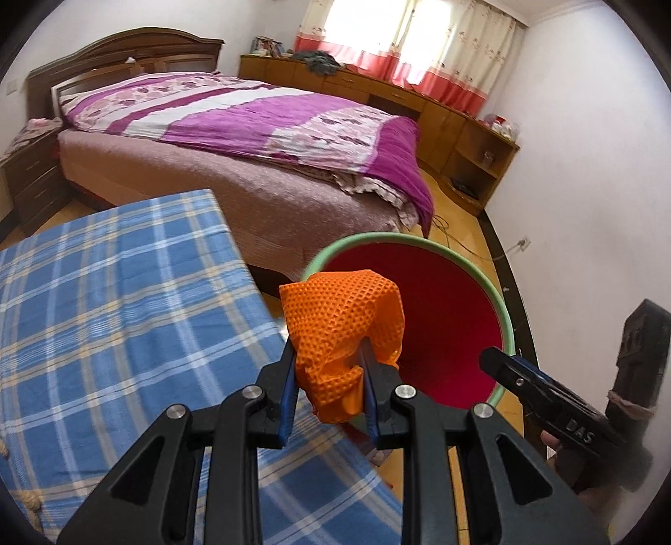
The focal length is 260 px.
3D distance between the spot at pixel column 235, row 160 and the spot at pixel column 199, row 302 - 22.3 in
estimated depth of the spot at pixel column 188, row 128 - 25.9 in
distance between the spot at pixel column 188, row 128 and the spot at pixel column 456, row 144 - 94.2 in
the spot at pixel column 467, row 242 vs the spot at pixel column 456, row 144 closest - the spot at pixel column 467, row 242
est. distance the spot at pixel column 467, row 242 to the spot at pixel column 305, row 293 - 73.3 in
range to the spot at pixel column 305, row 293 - 4.4 in
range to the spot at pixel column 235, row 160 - 25.0 in
